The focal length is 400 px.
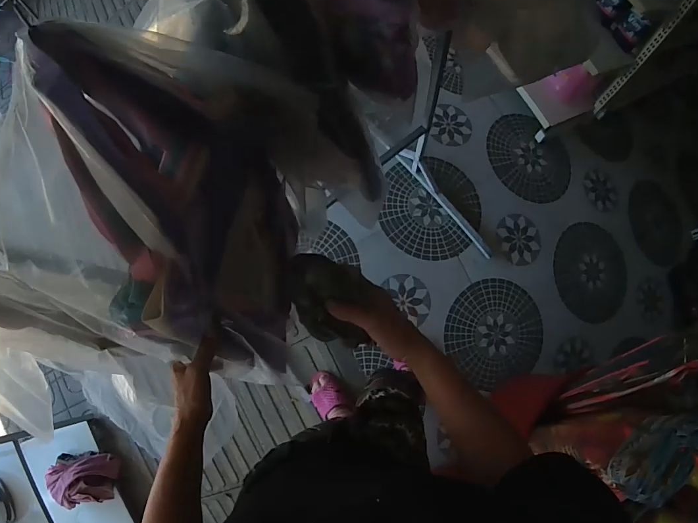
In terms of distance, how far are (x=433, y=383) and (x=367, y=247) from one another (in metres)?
0.926

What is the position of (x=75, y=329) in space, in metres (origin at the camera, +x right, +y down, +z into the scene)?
(-0.271, 0.065, 0.331)

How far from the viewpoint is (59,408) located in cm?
144.8

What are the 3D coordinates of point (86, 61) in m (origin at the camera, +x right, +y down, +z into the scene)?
(-0.187, -0.159, 0.229)

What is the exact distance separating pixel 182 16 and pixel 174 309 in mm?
312

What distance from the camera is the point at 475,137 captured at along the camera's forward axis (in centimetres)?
146.2

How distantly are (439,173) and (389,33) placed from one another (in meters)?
1.066

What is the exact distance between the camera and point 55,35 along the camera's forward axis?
0.192 meters

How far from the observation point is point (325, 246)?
1329mm

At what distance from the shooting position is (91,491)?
1.161m

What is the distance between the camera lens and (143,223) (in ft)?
1.066

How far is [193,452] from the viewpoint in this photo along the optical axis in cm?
40.3

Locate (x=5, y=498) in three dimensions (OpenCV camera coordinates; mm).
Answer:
(-1102, 784, 784)

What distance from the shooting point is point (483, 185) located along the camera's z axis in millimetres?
1429

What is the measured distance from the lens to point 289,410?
130.6 cm

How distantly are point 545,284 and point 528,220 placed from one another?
0.801 feet
